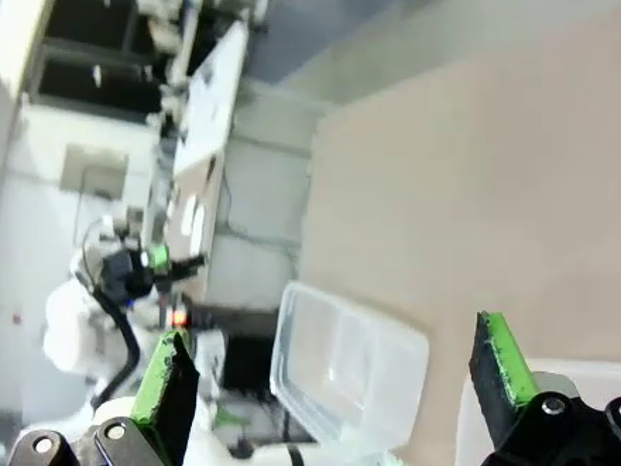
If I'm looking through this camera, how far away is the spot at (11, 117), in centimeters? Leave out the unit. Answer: 444.3
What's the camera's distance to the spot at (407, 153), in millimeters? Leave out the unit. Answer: 793
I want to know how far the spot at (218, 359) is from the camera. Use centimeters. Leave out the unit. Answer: 194.7
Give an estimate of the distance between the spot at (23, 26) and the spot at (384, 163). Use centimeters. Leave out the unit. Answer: 464.5
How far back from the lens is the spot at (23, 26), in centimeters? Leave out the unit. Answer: 403.7
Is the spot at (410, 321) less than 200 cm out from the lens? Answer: Yes
